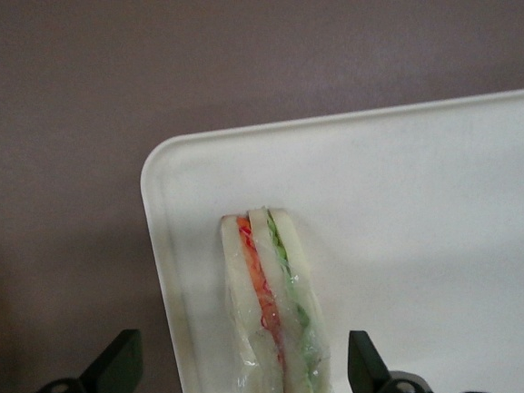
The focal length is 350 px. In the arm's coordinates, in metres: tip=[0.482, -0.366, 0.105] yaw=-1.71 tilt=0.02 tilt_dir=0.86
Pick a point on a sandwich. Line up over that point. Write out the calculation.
Sandwich: at (275, 318)
Spot straight below the gripper: (253, 304)
Gap right in the picture ≈ 0.013 m
Gap up in the picture ≈ -0.006 m
Picture right, in the arm's axes = (cos(yaw), sin(yaw)) = (cos(-1.71), sin(-1.71)) = (-0.139, -0.990)
Picture up, in the arm's axes = (-sin(yaw), cos(yaw)) = (0.990, -0.139)
Move = gap right × picture right + gap up × picture up = 0.013 × (-0.139, -0.990) + (-0.006) × (0.990, -0.139) = (-0.008, -0.012) m
Goal = tip + move = (0.482, -0.366) + (-0.008, -0.012) = (0.474, -0.378) m
Length of the move = √((-0.008)² + (-0.012)²) = 0.014 m
Lined up before moving (within 0.02 m)? 0.014 < 0.02, so yes
